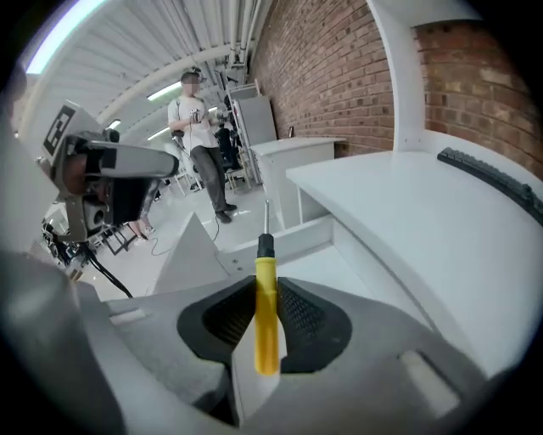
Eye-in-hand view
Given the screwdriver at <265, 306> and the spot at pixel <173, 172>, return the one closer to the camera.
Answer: the screwdriver at <265, 306>
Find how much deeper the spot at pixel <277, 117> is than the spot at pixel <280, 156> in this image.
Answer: about 102.0 centimetres
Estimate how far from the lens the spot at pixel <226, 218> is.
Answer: about 163.3 centimetres
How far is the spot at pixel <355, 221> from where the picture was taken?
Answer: about 9.7 centimetres
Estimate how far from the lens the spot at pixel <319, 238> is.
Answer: about 30.4 centimetres
